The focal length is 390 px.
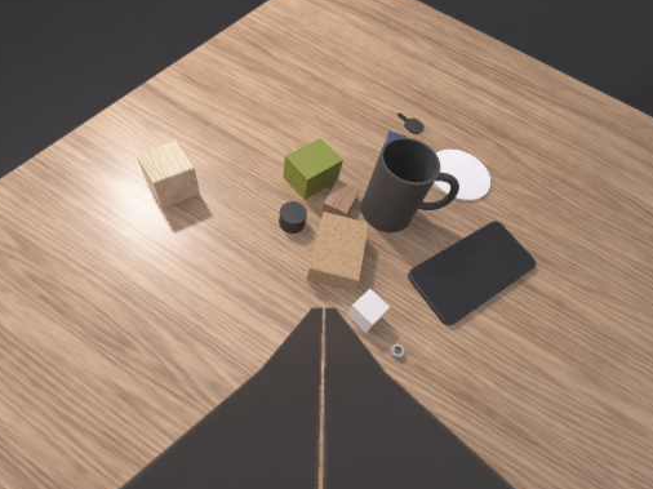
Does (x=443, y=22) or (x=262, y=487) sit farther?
(x=443, y=22)

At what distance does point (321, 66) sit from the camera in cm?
63.0

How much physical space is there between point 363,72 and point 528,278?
39.9 cm

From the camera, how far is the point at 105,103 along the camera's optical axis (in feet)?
4.58

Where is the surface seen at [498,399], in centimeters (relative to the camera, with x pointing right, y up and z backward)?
(17.8, -16.0, -39.8)

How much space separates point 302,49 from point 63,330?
522mm

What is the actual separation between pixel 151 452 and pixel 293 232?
0.26m

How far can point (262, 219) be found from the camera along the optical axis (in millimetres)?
467

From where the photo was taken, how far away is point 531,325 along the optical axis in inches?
17.64

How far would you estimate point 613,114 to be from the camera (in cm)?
68.8

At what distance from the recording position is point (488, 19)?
2091 mm

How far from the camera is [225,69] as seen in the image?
1.943ft

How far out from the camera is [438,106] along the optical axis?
624 mm

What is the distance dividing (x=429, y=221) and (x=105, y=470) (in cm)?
42.3

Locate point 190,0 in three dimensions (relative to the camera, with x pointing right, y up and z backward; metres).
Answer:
(-0.593, 1.061, -1.774)
